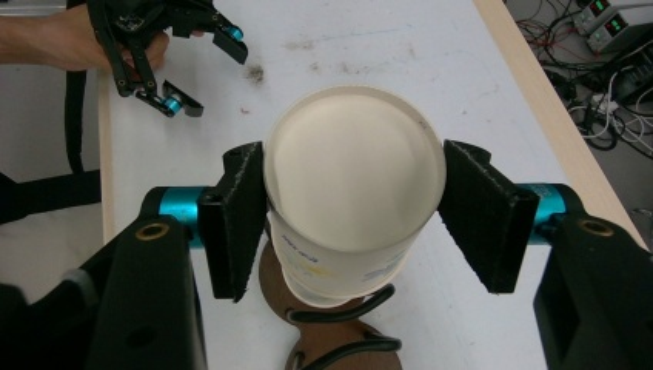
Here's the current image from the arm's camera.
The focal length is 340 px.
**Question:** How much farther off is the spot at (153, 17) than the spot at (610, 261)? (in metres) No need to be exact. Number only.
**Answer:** 0.24

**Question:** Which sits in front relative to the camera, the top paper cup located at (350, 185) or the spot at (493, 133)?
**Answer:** top paper cup located at (350, 185)

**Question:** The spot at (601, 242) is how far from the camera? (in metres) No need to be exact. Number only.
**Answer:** 0.07

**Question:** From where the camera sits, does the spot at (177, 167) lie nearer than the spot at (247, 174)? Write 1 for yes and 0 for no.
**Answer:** 0

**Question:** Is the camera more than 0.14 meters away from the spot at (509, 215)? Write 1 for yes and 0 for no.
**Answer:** 0

